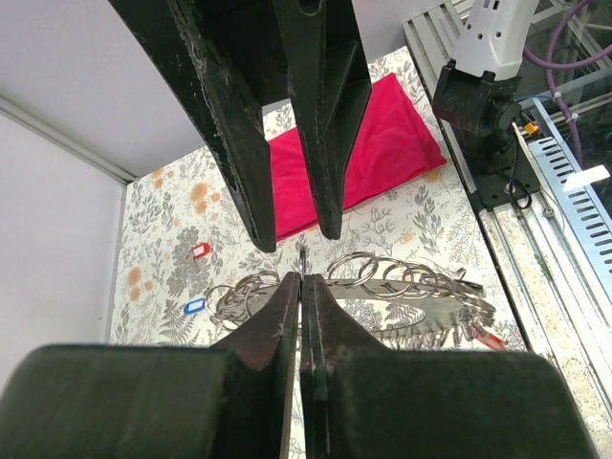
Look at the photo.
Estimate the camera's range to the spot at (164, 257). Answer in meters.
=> approximately 0.747 m
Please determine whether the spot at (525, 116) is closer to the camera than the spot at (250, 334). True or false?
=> false
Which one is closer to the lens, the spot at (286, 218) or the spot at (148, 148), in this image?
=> the spot at (286, 218)
